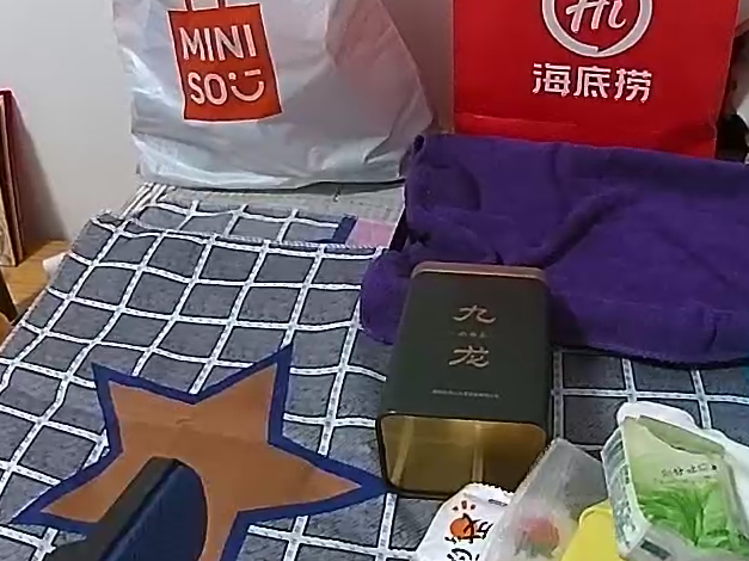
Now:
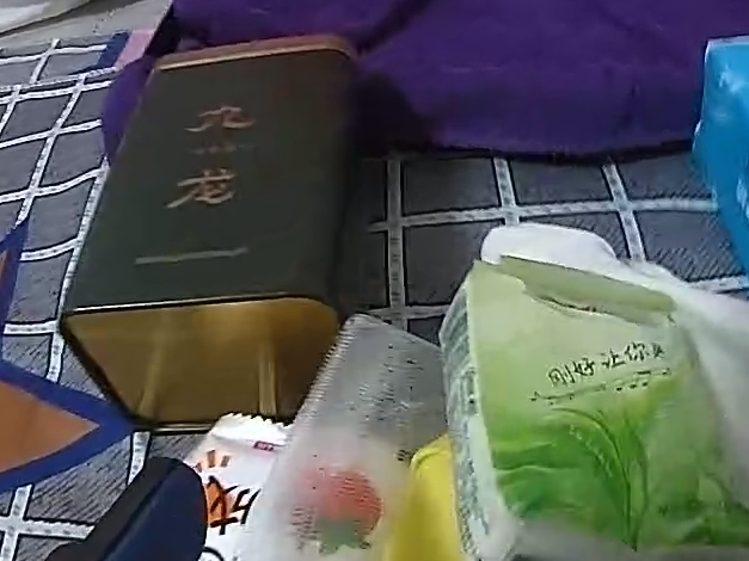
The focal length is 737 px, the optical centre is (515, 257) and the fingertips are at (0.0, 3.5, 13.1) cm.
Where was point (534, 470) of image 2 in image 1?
[656, 505]
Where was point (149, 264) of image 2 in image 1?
[439, 395]
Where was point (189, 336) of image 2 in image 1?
[435, 440]
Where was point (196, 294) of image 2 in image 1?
[469, 415]
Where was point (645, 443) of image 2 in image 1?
[704, 506]
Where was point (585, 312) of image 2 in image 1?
[680, 447]
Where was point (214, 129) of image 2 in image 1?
[470, 320]
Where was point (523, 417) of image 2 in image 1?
[651, 486]
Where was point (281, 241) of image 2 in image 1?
[521, 394]
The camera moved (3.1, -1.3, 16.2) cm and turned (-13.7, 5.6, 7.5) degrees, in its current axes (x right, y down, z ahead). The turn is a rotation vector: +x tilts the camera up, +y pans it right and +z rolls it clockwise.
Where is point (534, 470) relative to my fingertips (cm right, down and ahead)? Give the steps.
In image 1: (656, 505)
Lens distortion: too large to triangulate
Estimated depth ≈ 12.0 cm
Right of the camera = (x − centre x) × depth / focal length = (534 − 515) × 12.0 / 737 = 0.3 cm
Down from the camera = (y − centre y) × depth / focal length = (470 − 257) × 12.0 / 737 = 3.5 cm
Offset = (right, down, depth) − fingertips = (0.3, 3.5, 12.0) − (0.0, 3.5, 13.1) = (0.3, 0.0, -1.1) cm
Is that point where the fingertips would close? yes
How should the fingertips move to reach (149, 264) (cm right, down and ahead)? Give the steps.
In image 1: (439, 395)
Lens distortion: too large to triangulate
Estimated depth ≈ 17.4 cm
Right of the camera ≈ -9.5 cm
Down from the camera ≈ 0.2 cm
Offset = (right, down, depth) − fingertips = (-9.5, 0.2, 17.4) − (0.0, 3.5, 13.1) = (-9.5, -3.3, 4.3) cm
Is that point where the fingertips would close? no
